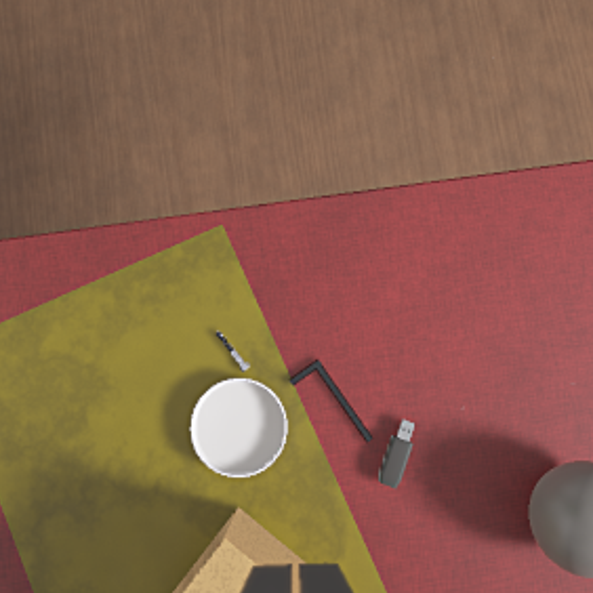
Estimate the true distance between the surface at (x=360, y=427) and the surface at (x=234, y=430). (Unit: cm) 8.2 centimetres
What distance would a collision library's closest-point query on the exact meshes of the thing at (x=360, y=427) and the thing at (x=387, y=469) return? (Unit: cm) 1.1 centimetres
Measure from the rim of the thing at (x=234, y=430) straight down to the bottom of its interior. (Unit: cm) 1.1 centimetres
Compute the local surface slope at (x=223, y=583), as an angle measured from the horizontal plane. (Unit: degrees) 0°
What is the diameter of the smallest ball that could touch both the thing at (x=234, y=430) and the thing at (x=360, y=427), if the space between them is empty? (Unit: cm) 1.3 centimetres
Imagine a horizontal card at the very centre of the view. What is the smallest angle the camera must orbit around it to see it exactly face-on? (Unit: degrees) 6°
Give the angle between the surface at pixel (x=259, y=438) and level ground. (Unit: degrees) 0°
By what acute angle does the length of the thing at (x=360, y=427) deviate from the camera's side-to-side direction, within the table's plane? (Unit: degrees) 55°
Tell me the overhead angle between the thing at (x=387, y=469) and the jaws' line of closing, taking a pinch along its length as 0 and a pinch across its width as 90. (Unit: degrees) 68°
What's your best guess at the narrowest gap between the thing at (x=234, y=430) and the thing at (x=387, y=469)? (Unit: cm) 6.4 centimetres
